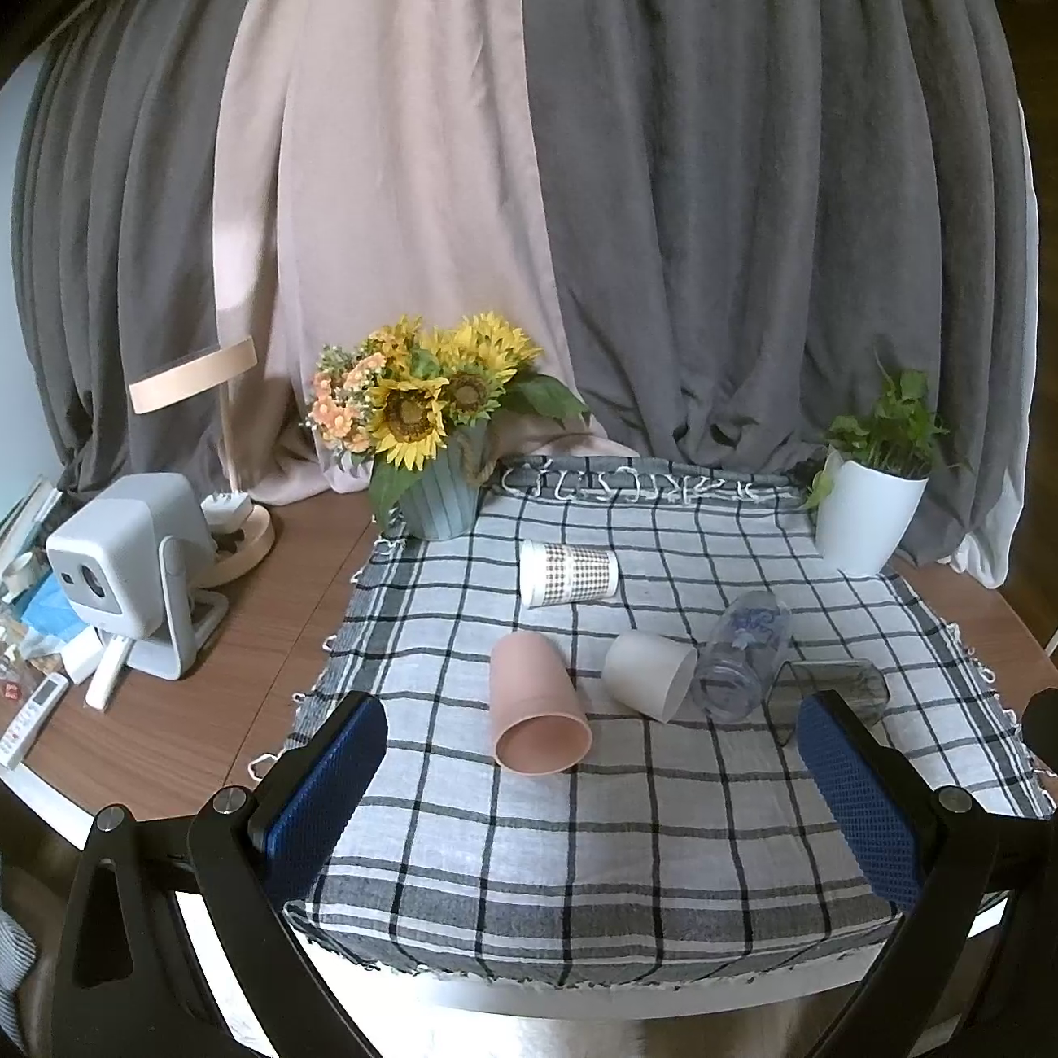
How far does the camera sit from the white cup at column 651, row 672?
38.2 cm
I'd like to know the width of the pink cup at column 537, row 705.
6.9 cm
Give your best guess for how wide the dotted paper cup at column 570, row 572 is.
5.9 cm
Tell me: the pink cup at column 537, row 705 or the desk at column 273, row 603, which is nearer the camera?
the pink cup
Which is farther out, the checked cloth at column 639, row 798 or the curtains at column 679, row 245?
the curtains
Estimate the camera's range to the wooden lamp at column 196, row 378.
39.3 cm
